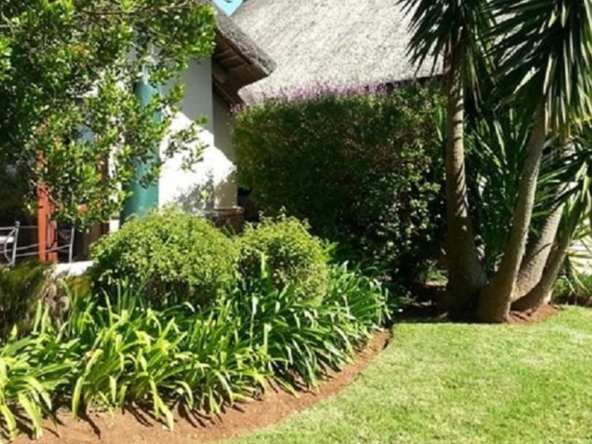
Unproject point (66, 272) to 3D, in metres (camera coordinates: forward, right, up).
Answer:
(7.30, -2.10, -0.46)

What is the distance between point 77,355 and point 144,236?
44.5 inches

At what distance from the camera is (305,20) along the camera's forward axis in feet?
56.6

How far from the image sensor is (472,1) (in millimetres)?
7778

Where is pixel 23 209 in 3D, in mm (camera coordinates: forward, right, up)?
(4720, -1606, 77)

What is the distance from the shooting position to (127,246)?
607 centimetres

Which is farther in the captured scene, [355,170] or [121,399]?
[355,170]

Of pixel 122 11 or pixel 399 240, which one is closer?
pixel 122 11

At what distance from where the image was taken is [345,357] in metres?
6.57

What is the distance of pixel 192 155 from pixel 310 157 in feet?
12.5

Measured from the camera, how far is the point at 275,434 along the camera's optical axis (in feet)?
16.3

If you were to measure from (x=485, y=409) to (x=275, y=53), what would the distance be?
12.7 meters

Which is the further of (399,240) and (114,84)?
(399,240)

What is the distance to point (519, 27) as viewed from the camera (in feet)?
26.7

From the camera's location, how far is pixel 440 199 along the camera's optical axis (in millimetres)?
8971

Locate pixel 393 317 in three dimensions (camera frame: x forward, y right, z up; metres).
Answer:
(8.32, 1.08, -1.06)

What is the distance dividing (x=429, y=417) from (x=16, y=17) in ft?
11.6

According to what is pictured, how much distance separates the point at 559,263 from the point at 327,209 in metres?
2.71

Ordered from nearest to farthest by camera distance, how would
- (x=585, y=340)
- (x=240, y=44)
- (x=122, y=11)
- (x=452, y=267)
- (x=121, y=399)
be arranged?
(x=122, y=11) < (x=121, y=399) < (x=585, y=340) < (x=452, y=267) < (x=240, y=44)

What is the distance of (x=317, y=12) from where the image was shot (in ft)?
56.1

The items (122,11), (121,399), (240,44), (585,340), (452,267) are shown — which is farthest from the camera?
(240,44)

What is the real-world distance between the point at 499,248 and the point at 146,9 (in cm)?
562

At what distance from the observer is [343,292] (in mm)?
7187
